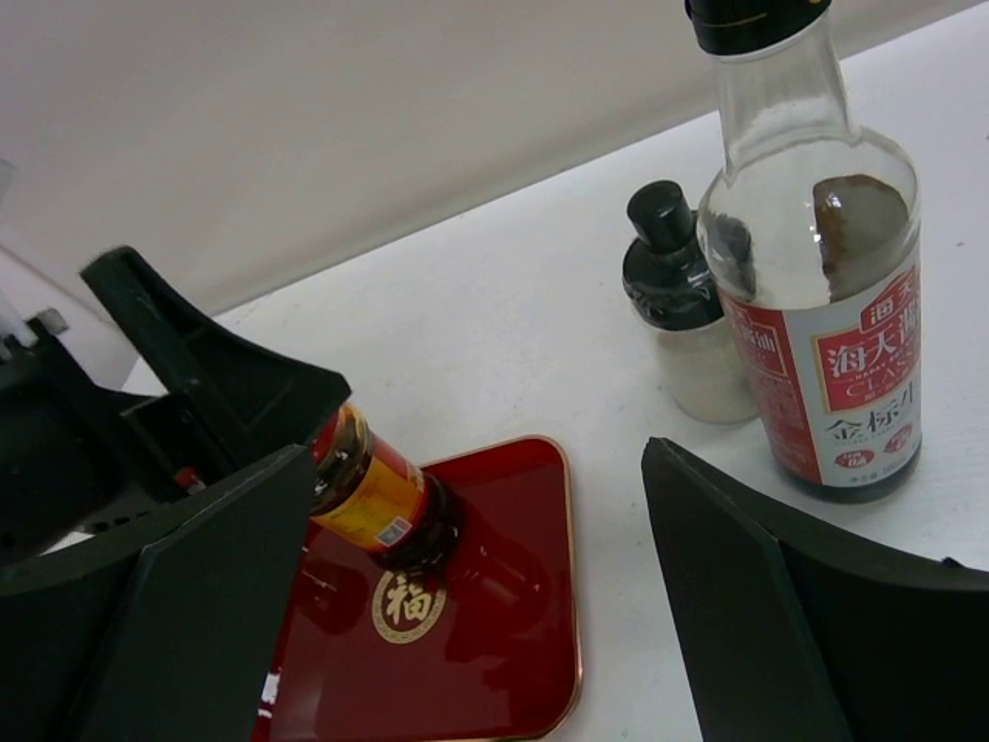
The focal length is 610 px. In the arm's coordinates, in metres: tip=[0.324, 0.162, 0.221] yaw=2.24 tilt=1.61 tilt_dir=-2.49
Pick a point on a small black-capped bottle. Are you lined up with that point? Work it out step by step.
Small black-capped bottle: pixel (680, 309)
Spot straight below the gripper: (702, 671)
Error right in the image ≈ 0.047 m, after correcting for the viewing angle (in raw pixels, the point is left of the landing spot)
Error up in the image ≈ 0.124 m
Image right, in the arm's axes = (cos(yaw), sin(yaw)) = (cos(2.24), sin(2.24)) = (-0.620, 0.784)
Image up, in the arm's axes = (-sin(yaw), cos(yaw)) = (-0.784, -0.620)
Move = error right · image right + error up · image up = 0.047 · (-0.620, 0.784) + 0.124 · (-0.784, -0.620) = (-0.126, -0.040) m
Target = tip + move = (0.324, 0.162) + (-0.126, -0.040) = (0.198, 0.122) m
Length of the move = √((-0.126)² + (-0.040)²) = 0.132 m
Lined up (within 0.02 m)? 0.132 ≥ 0.02, so no
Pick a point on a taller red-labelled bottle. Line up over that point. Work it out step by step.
Taller red-labelled bottle: pixel (819, 309)
Spot straight below the gripper: (702, 671)
Error right in the image ≈ 0.091 m
Error up in the image ≈ 0.055 m
Image right, in the arm's axes = (cos(yaw), sin(yaw)) = (cos(2.24), sin(2.24)) = (-0.620, 0.784)
Image up, in the arm's axes = (-sin(yaw), cos(yaw)) = (-0.784, -0.620)
Move = error right · image right + error up · image up = 0.091 · (-0.620, 0.784) + 0.055 · (-0.784, -0.620) = (-0.100, 0.037) m
Target = tip + move = (0.324, 0.162) + (-0.100, 0.037) = (0.224, 0.199) m
Length of the move = √((-0.100)² + 0.037²) = 0.107 m
Lined up before moving (within 0.02 m)? 0.107 ≥ 0.02, so no
